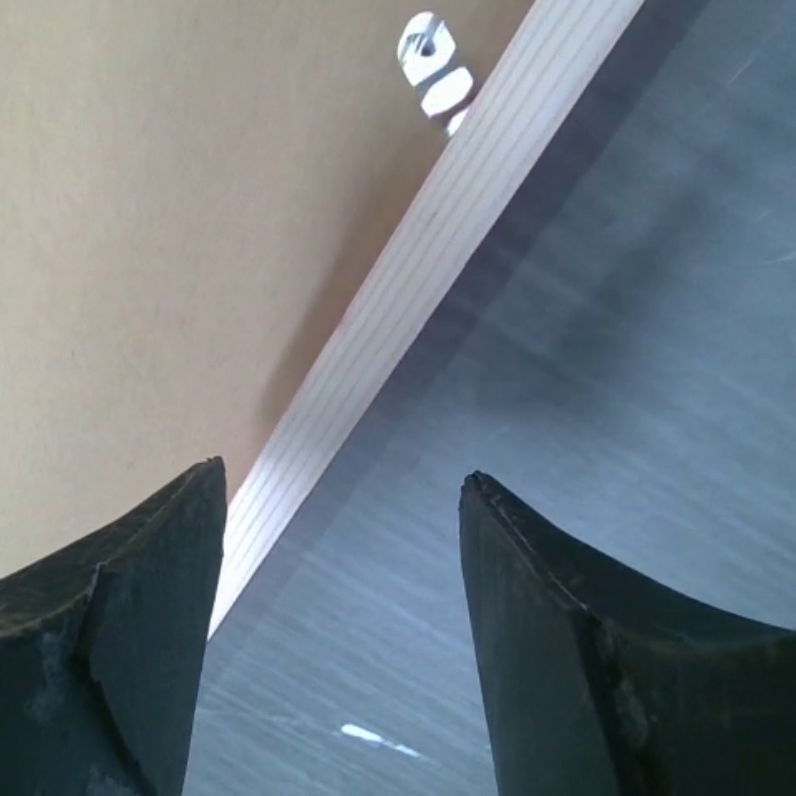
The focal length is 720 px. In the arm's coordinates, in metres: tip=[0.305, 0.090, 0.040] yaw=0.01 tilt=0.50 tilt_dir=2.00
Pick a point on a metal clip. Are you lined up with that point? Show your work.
Metal clip: pixel (436, 57)
Where the gripper would land: (366, 418)
Error right in the picture ≈ 0.014 m
Error up in the picture ≈ 0.080 m
Picture right, in the arm's axes = (cos(yaw), sin(yaw)) = (cos(0.01), sin(0.01)) = (1.000, 0.010)
Picture up, in the arm's axes = (-sin(yaw), cos(yaw)) = (-0.010, 1.000)
Move = error right × picture right + error up × picture up = 0.014 × (1.000, 0.010) + 0.080 × (-0.010, 1.000) = (0.013, 0.080) m
Goal = tip + move = (0.305, 0.090) + (0.013, 0.080) = (0.318, 0.170) m
Distance to move = √(0.013² + 0.080²) = 0.081 m
Lined up (within 0.02 m)? 0.081 ≥ 0.02, so no
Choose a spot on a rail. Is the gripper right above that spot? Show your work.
Rail: pixel (455, 214)
Where the gripper would land: (366, 418)
Error right in the picture ≈ 0.020 m
Error up in the picture ≈ 0.053 m
Picture right, in the arm's axes = (cos(yaw), sin(yaw)) = (cos(0.01), sin(0.01)) = (1.000, 0.010)
Picture up, in the arm's axes = (-sin(yaw), cos(yaw)) = (-0.010, 1.000)
Move = error right × picture right + error up × picture up = 0.020 × (1.000, 0.010) + 0.053 × (-0.010, 1.000) = (0.019, 0.053) m
Goal = tip + move = (0.305, 0.090) + (0.019, 0.053) = (0.324, 0.143) m
Distance to move = √(0.019² + 0.053²) = 0.056 m
Lined up (within 0.02 m)? 0.056 ≥ 0.02, so no
